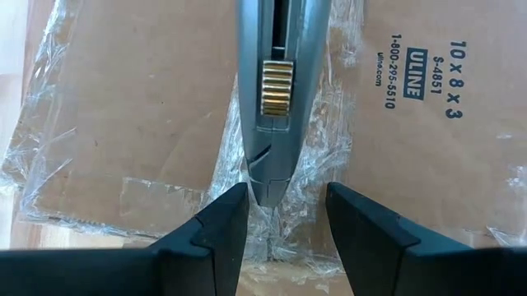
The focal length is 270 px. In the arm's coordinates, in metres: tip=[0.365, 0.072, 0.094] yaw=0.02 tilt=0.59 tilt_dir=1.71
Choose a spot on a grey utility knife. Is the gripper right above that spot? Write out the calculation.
Grey utility knife: pixel (272, 90)
Spot straight below the gripper: (290, 197)
Offset right in the picture ~ -0.005 m
Offset up in the picture ~ 0.028 m
Picture right, in the arm's axes = (cos(yaw), sin(yaw)) = (cos(0.02), sin(0.02)) = (1.000, 0.020)
Picture up, in the arm's axes = (-sin(yaw), cos(yaw)) = (-0.020, 1.000)
Move = offset right * picture right + offset up * picture up = -0.005 * (1.000, 0.020) + 0.028 * (-0.020, 1.000) = (-0.006, 0.028) m
Target = tip + move = (0.365, 0.072) + (-0.006, 0.028) = (0.359, 0.100) m
Length of the move = sqrt((-0.006)**2 + 0.028**2) = 0.029 m
Lined up (within 0.02 m)? 0.029 >= 0.02, so no
